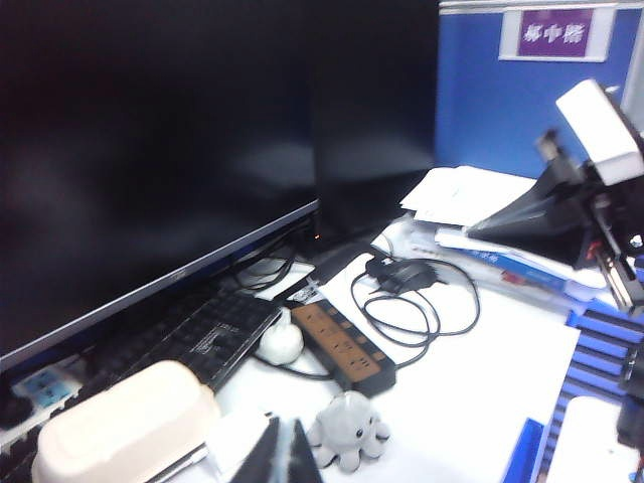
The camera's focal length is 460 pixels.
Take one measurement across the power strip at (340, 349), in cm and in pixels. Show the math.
Real size ~ 7.2 cm
Opposite edges: (324, 365), (360, 330)
Size in the image = sqrt((360 - 324)**2 + (365 - 330)**2) = 50 px
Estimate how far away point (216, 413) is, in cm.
53.1
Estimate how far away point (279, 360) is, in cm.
63.2
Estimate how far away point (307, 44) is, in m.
0.703
